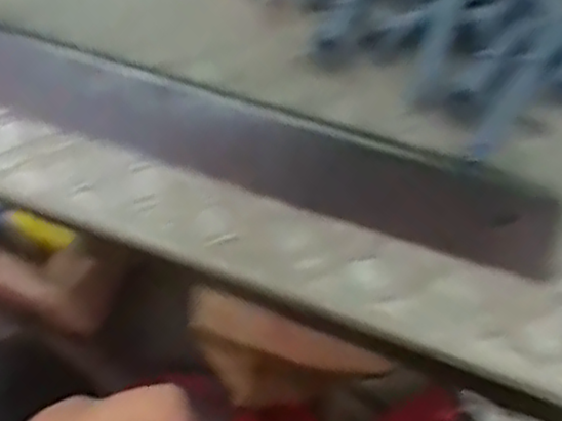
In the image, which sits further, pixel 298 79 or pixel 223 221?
pixel 298 79

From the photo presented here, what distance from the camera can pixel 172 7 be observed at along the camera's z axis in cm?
37.5

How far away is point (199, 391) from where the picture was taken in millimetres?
1011

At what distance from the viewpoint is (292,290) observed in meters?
0.310

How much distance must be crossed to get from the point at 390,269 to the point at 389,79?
3.91 inches

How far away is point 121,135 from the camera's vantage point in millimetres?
330

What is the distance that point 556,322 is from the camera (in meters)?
0.305

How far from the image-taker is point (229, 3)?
38.1cm

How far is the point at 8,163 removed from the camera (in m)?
0.329

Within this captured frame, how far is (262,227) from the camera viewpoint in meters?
0.319

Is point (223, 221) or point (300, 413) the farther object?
point (300, 413)

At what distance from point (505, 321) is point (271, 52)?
0.170m

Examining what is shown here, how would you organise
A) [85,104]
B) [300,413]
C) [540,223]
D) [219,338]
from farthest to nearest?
1. [219,338]
2. [300,413]
3. [85,104]
4. [540,223]

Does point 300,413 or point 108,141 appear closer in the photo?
point 108,141

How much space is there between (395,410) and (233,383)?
233mm

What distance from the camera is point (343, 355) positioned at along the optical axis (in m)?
1.030

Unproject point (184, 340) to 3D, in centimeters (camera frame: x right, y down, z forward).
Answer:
(-14.3, 19.2, 106.6)

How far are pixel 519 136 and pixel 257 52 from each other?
0.131 meters

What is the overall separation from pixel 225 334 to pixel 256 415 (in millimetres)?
141

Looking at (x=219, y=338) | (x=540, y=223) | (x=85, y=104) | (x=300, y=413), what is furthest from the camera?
(x=219, y=338)

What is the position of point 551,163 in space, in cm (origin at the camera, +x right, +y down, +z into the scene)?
(12.2, -2.1, 34.0)

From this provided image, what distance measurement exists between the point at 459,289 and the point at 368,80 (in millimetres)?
113

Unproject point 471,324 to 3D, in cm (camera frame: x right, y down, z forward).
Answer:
(7.7, 4.6, 30.3)
